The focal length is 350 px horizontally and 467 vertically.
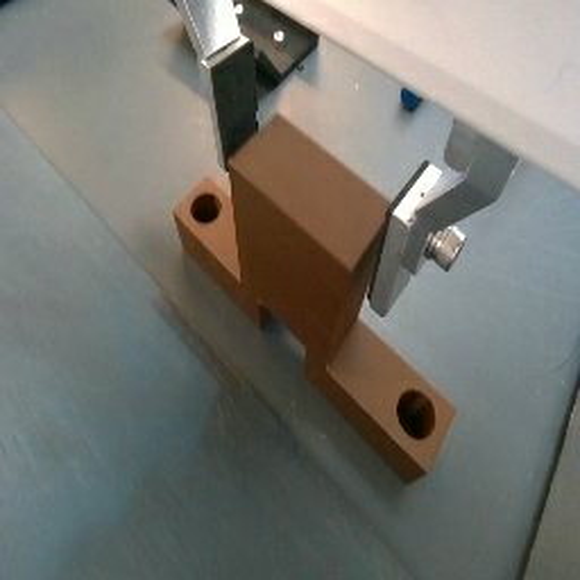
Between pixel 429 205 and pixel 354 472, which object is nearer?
pixel 429 205

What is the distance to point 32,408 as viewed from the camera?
4.96 inches

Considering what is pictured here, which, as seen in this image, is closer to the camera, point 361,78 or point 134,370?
point 134,370

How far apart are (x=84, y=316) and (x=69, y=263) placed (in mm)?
36

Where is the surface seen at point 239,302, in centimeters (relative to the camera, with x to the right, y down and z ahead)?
(-2.8, 0.6, 22.4)

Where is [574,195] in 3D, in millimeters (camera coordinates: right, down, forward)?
(225, -54, 271)

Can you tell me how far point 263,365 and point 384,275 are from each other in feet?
0.350

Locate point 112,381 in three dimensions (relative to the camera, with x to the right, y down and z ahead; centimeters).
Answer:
(-7.5, 3.0, 15.3)

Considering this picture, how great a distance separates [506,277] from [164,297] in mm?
228

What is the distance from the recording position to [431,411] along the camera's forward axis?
179 mm

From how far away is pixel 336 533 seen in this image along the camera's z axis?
0.161 meters

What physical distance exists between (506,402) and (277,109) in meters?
0.235

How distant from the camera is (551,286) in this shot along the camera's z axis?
24.0 cm

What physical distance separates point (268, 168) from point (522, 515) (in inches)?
7.41

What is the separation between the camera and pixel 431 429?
174 millimetres

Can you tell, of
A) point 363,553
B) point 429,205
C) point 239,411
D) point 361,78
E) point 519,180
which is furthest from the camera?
point 361,78

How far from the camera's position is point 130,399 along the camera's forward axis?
0.497ft

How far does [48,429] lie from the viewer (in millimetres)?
124

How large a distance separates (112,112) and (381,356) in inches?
10.48

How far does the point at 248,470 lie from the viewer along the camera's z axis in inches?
6.30

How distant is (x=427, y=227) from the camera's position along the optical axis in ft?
0.349

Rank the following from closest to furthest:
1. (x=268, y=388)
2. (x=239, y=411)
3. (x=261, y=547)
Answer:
(x=261, y=547) < (x=239, y=411) < (x=268, y=388)

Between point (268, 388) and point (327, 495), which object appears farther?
point (268, 388)
